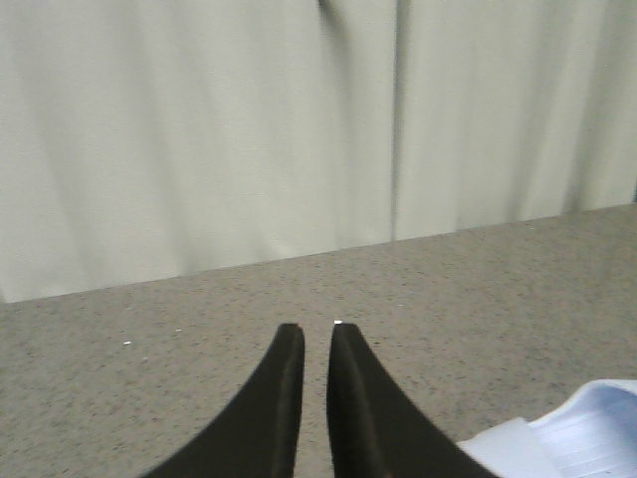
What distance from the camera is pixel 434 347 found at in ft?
1.536

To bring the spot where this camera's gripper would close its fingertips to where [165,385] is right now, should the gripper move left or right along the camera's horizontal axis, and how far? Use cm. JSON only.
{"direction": "left", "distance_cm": 13.0}

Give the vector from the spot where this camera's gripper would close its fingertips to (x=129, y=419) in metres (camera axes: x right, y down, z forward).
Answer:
(-0.149, 0.125, 0.274)

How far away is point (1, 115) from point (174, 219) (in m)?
0.179

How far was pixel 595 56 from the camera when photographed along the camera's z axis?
0.586m

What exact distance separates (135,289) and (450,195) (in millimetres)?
387

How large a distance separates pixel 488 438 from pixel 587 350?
203 mm

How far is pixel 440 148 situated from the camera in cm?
57.7

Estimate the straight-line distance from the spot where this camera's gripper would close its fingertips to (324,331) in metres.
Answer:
0.373

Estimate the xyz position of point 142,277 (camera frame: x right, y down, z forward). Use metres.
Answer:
(-0.194, 0.064, 0.541)

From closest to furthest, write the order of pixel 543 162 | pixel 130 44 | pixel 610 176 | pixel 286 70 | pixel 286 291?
1. pixel 130 44
2. pixel 286 70
3. pixel 286 291
4. pixel 543 162
5. pixel 610 176

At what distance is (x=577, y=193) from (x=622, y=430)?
1.419 ft

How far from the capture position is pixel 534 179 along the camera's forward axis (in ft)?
2.150

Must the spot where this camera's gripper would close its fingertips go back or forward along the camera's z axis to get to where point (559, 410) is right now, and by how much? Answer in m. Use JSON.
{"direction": "forward", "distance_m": 0.231}

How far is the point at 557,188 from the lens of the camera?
2.214ft

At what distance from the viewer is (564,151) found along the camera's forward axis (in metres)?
0.642

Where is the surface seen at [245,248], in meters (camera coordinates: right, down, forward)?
(-0.086, 0.034, 0.571)

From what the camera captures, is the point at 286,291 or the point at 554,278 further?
the point at 554,278

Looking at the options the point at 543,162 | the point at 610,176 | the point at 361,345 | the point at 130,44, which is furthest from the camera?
the point at 610,176

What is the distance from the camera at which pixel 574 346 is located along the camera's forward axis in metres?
0.475

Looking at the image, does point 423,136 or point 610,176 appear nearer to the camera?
point 423,136

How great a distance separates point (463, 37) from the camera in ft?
1.716

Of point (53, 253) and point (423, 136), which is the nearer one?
point (53, 253)

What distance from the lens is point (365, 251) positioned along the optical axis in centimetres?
60.2

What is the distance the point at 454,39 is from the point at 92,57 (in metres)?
0.353

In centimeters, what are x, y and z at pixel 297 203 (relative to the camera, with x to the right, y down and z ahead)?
(-2.5, -1.8, 55.7)

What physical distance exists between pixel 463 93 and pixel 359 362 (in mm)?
515
